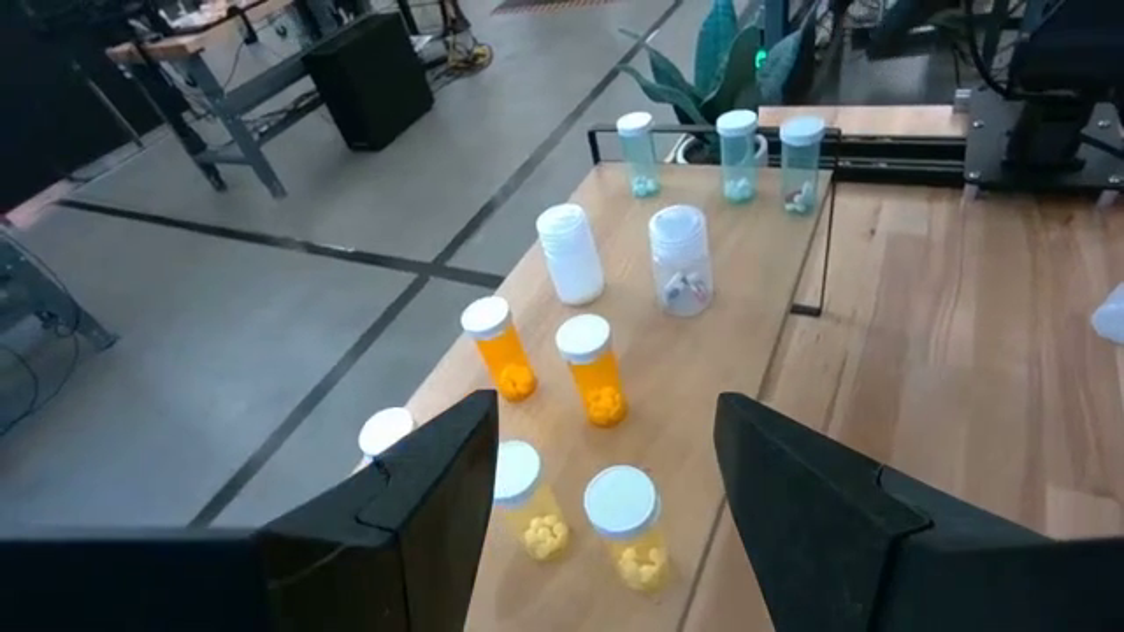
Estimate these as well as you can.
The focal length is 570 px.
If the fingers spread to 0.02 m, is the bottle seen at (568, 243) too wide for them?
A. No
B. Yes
B
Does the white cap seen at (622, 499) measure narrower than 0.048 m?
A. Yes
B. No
A
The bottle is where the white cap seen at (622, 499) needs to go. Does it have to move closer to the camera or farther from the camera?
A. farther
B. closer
A
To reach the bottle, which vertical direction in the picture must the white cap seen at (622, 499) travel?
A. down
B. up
B
